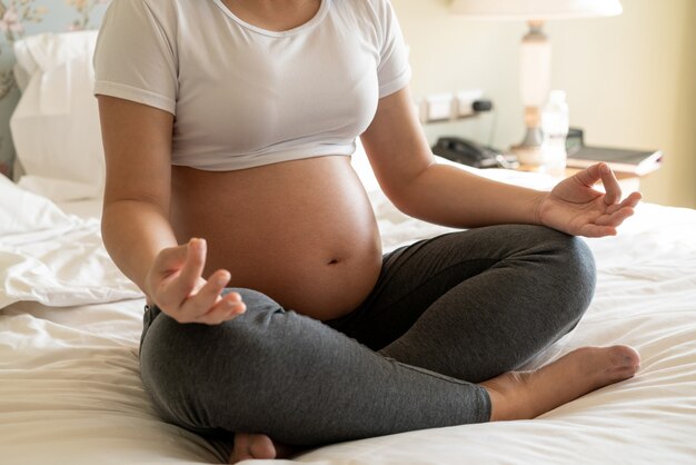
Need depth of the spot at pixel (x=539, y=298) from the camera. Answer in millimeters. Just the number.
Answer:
2164
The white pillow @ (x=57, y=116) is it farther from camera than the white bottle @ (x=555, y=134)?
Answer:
No.
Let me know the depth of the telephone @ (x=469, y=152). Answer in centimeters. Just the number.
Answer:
389.7
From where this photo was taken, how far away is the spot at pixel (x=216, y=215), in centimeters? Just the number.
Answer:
220.9
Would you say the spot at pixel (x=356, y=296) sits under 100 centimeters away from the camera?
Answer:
No.
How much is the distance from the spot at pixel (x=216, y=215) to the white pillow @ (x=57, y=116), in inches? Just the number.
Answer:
39.7
